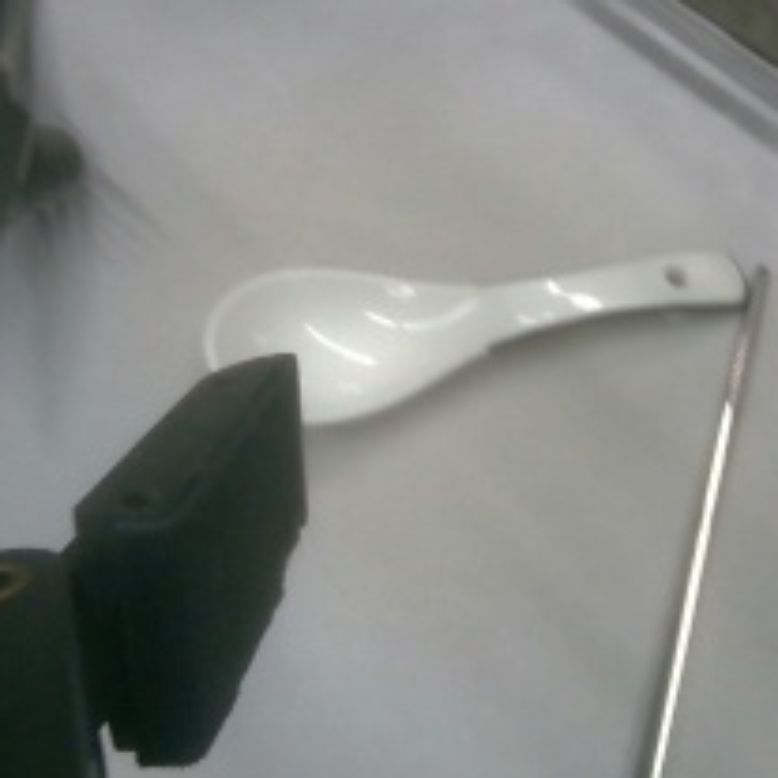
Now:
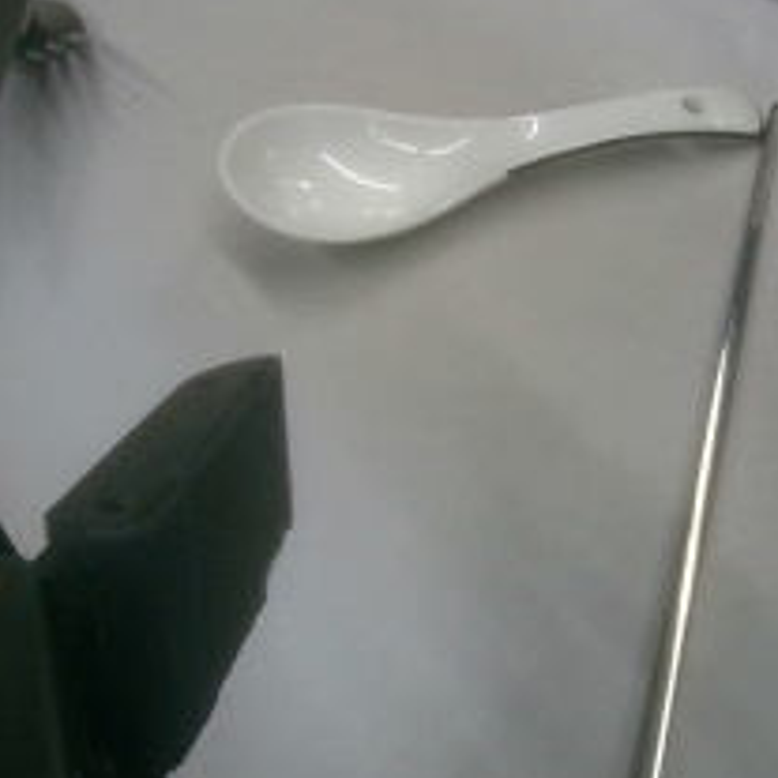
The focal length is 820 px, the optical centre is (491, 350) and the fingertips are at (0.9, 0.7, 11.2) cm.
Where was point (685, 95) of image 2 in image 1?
[669, 264]
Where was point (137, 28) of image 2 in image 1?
[134, 160]
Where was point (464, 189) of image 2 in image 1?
[443, 366]
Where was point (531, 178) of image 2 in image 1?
[512, 354]
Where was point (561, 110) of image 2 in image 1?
[544, 280]
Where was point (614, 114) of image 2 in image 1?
[596, 286]
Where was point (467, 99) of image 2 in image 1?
[454, 262]
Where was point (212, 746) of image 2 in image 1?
out of view
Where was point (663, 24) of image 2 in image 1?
[653, 173]
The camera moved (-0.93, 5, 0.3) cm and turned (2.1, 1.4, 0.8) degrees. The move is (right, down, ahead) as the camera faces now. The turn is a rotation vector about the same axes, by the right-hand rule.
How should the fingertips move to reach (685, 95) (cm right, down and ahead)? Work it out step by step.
In image 1: (669, 264)
Lens distortion: small
Without the rotation = (669, 264) rotated by (-2.1, -1.4, -0.8) degrees = (647, 292)
Parallax in y = 292 - 95 = 197 px
Pixels from centre = 292 - 350 = -58 px
Depth = (focal length * move down - pixels from centre * move ahead) / parallax = (820 * 5 - (-58) * 0.3) / 197 = (4100 - (-17.4)) / 197 = 4117.4 / 197 = 20.9 cm
Right of the camera = (x - centre x) * depth / focal length = (685 - 491) * 20.9 / 820 = 4.9 cm
Down from the camera = (y - centre y) * depth / focal length = (95 - 350) * 20.9 / 820 = -6.5 cm
Offset = (right, down, depth) - fingertips = (4.9, -6.5, 20.9) - (0.9, 0.7, 11.2) = (4.0, -7.2, 9.7) cm
Between the fingers? no
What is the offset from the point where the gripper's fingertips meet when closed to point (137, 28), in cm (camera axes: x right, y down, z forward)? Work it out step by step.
In image 1: (134, 160)
Lens distortion: small
Without the rotation = (134, 160) rotated by (-2.1, -1.4, -0.8) degrees = (110, 195)
Parallax in y = 195 - 28 = 167 px
Pixels from centre = 195 - 350 = -155 px
Depth = (focal length * move down - pixels from centre * move ahead) / parallax = (820 * 5 - (-155) * 0.3) / 167 = (4100 - (-46.5)) / 167 = 4146.5 / 167 = 24.8 cm
Right of the camera = (x - centre x) * depth / focal length = (137 - 491) * 24.8 / 820 = -10.7 cm
Down from the camera = (y - centre y) * depth / focal length = (28 - 350) * 24.8 / 820 = -9.7 cm
Offset = (right, down, depth) - fingertips = (-10.7, -9.7, 24.8) - (0.9, 0.7, 11.2) = (-11.6, -10.4, 13.6) cm
Between the fingers? no
